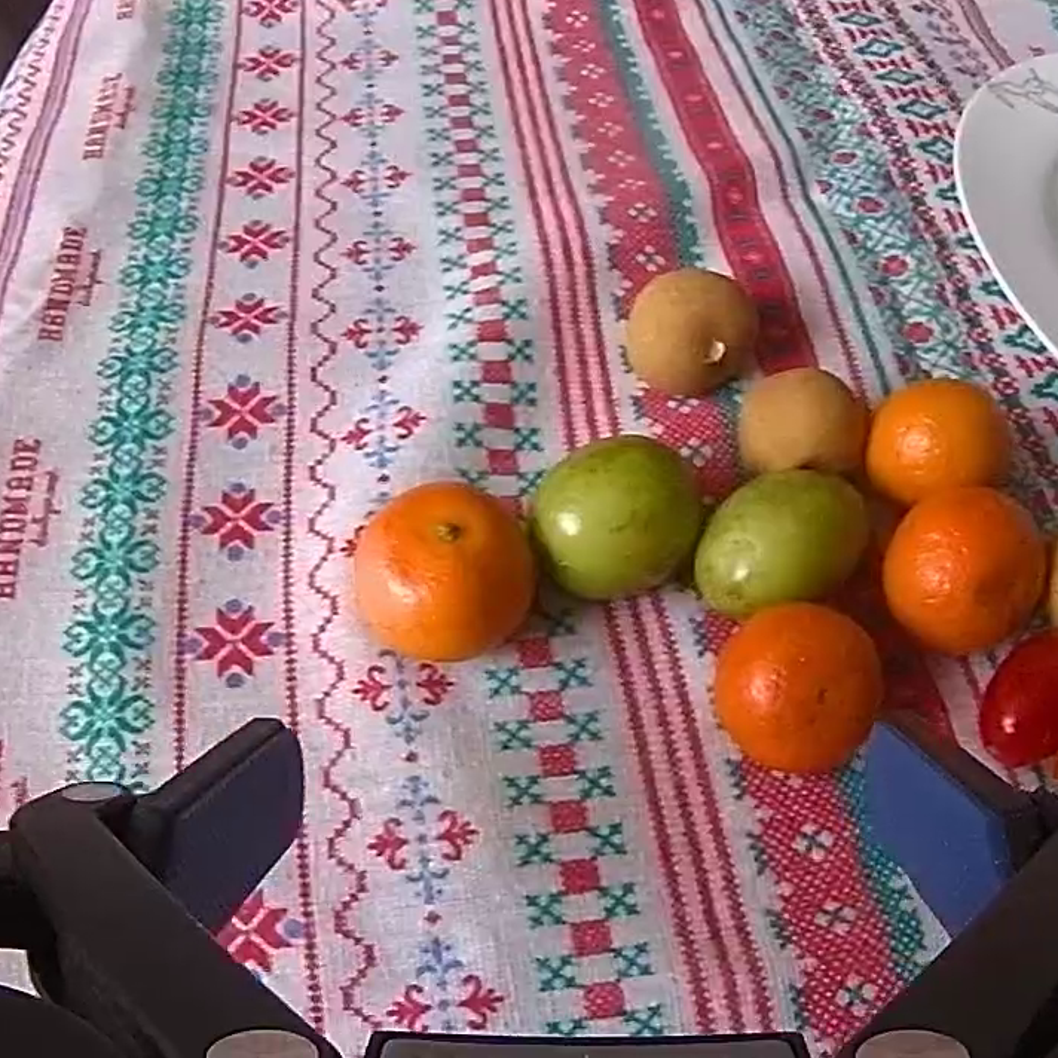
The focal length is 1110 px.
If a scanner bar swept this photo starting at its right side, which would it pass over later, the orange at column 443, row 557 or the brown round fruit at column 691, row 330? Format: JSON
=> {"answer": "the orange"}
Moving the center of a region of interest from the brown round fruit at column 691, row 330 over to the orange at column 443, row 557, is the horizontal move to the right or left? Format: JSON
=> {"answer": "left"}
